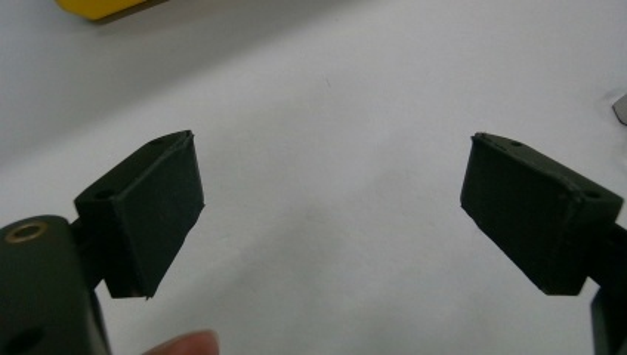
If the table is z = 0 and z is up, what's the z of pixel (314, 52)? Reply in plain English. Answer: Its height is 0.0 in.
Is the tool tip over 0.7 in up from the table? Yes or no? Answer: yes
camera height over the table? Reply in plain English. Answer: The camera is at 5.4 in.
